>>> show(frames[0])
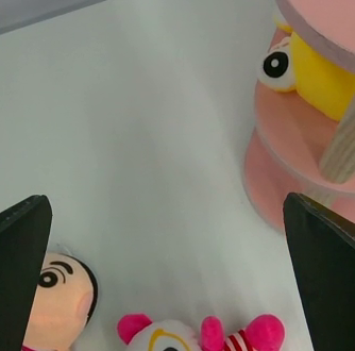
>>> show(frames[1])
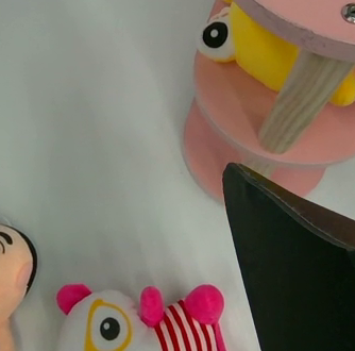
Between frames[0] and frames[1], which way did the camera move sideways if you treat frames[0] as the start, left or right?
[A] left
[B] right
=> B
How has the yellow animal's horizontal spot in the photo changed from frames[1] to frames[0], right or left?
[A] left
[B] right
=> B
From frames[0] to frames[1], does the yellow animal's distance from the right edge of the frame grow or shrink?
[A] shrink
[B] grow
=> B
